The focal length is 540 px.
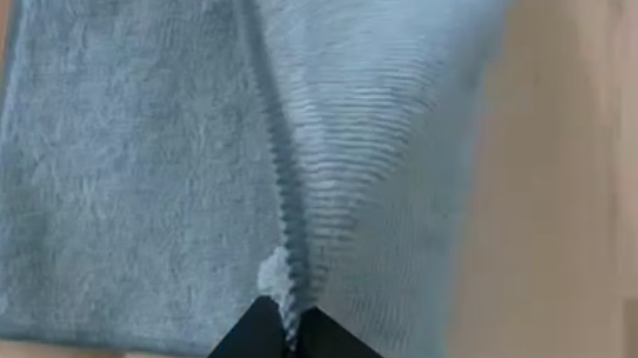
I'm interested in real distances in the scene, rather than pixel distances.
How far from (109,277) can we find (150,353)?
0.031 meters

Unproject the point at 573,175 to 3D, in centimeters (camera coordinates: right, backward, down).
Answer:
(9.5, -22.0, 0.0)

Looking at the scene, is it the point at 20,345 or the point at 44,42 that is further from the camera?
the point at 44,42

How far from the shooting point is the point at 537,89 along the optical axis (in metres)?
0.224

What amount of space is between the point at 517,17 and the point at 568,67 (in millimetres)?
28

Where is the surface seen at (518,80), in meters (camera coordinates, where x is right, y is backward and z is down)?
(0.075, -0.223, -0.037)

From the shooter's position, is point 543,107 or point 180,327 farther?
point 543,107

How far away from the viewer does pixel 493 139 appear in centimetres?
21.7

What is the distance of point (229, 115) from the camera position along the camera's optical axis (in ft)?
0.652

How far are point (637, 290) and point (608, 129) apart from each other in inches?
2.45

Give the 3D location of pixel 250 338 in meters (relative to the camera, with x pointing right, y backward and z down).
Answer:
(-0.011, -0.081, 0.025)

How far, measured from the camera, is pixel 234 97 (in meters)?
0.200

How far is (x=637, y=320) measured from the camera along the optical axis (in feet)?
0.703

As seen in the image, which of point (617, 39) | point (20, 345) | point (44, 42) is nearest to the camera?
point (20, 345)

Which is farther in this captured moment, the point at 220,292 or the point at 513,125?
the point at 513,125

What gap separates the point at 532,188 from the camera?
0.216 m

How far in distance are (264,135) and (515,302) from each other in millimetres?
111

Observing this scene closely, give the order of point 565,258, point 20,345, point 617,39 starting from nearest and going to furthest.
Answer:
point 20,345 < point 565,258 < point 617,39

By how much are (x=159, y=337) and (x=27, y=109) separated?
0.312ft

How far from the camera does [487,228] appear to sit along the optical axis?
8.25 inches

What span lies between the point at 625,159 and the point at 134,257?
0.621 ft

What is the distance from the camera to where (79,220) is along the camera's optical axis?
18.2 cm

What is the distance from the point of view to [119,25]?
0.647ft
